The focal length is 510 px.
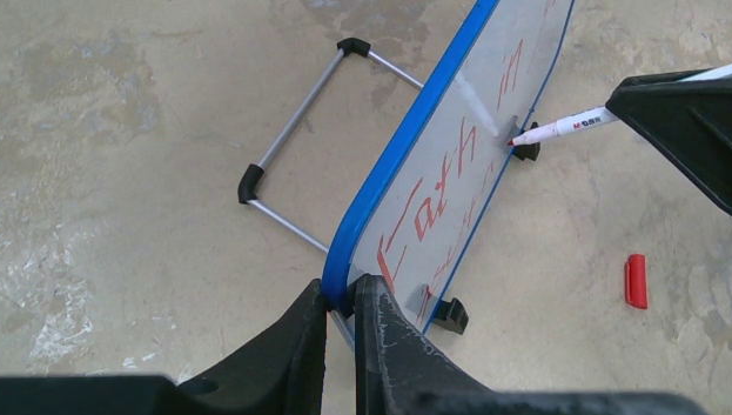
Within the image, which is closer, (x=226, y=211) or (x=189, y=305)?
(x=189, y=305)

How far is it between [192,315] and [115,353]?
1.76 inches

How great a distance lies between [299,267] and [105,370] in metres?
0.123

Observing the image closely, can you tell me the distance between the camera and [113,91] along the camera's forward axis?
1.077 feet

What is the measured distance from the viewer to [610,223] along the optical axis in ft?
1.314

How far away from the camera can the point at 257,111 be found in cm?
35.0

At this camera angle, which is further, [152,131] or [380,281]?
[152,131]

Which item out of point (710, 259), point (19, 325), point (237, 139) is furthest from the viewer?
point (710, 259)

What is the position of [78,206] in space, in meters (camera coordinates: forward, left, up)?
(0.303, 0.172, 0.001)

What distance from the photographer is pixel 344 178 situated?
35.2 centimetres

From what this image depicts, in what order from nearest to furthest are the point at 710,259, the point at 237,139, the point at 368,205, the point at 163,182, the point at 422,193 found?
the point at 368,205 → the point at 422,193 → the point at 163,182 → the point at 237,139 → the point at 710,259

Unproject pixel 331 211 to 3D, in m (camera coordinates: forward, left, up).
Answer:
(0.343, 0.023, -0.002)

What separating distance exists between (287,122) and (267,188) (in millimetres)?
50

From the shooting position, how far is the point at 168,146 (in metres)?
0.327

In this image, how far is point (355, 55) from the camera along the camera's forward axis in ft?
1.257

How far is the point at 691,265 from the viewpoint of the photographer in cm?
41.0

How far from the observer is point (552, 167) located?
401 mm

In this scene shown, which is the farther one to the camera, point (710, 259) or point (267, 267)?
point (710, 259)

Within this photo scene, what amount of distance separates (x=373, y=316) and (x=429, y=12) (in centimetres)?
36.0

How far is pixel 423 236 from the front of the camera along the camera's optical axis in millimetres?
200

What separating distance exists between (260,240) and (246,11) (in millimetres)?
172

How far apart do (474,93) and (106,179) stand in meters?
0.239

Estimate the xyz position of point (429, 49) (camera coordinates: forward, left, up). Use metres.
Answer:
(0.402, -0.051, 0.126)
